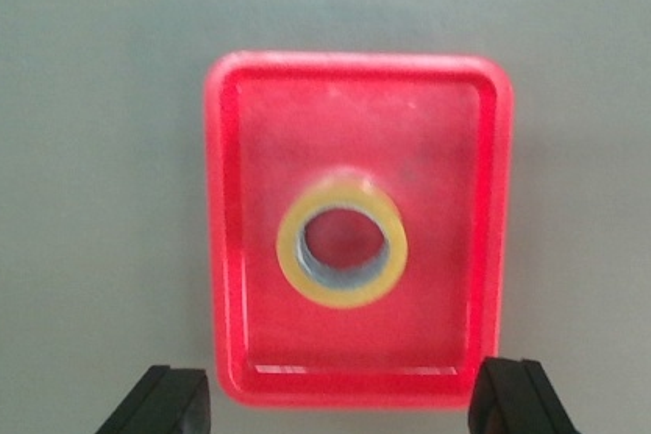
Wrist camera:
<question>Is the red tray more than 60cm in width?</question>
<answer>No</answer>
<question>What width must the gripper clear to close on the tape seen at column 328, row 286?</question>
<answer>11cm</answer>
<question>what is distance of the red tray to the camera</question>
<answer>56cm</answer>
